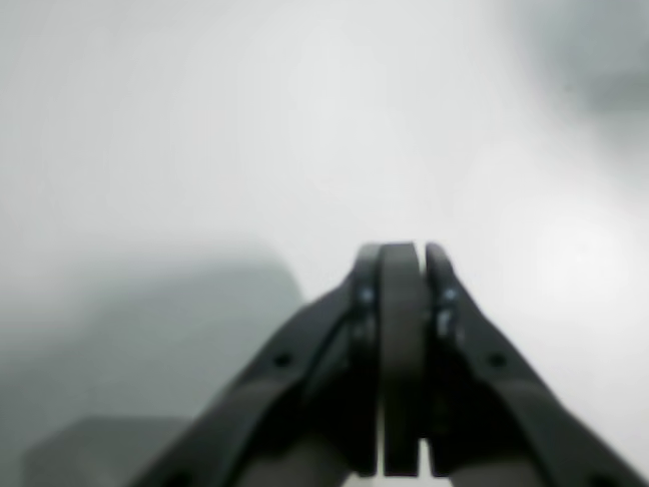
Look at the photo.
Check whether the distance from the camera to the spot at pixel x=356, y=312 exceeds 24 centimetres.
nope

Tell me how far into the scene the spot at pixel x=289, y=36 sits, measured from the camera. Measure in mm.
153 millimetres

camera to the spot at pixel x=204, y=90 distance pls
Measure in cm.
15.1 centimetres

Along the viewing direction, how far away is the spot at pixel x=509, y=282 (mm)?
167 millimetres

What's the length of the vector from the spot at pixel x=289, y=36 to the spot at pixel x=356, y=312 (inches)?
3.5 inches

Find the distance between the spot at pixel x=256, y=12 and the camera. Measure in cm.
15.2 centimetres

